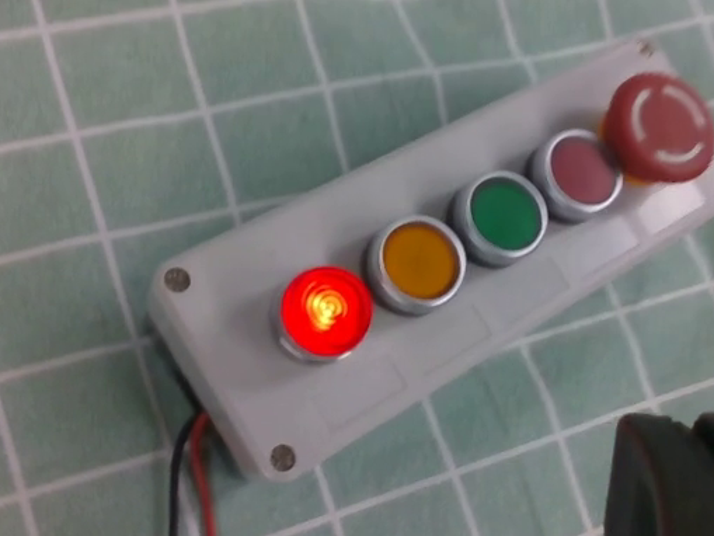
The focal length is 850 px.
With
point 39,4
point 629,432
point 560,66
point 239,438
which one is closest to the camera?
point 629,432

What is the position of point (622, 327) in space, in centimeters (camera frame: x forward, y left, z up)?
(34.8, -10.8, -2.4)

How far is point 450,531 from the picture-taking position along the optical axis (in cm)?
30.7

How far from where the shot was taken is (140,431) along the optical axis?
287mm

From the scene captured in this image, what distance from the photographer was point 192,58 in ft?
1.086

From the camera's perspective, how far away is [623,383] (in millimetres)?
341

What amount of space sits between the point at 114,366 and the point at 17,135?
90 millimetres

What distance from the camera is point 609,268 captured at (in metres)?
0.280

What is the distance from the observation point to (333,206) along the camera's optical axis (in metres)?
0.258

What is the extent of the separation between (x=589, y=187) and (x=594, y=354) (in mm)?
94

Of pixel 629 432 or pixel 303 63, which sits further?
pixel 303 63

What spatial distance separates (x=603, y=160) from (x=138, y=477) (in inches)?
7.29

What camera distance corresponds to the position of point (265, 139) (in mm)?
329

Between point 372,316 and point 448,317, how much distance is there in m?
0.025

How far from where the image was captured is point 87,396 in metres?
0.286

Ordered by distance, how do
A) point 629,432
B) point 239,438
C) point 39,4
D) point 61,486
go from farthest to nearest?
point 39,4 → point 61,486 → point 239,438 → point 629,432

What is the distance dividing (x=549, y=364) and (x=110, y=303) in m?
0.168

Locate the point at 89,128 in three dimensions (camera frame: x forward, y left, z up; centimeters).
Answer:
(31.3, 9.7, 5.1)

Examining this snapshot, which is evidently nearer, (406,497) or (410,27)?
(406,497)

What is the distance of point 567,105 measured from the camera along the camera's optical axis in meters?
0.295

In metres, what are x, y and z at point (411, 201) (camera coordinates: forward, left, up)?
(0.266, -0.017, 0.021)

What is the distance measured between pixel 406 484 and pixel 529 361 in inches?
2.77
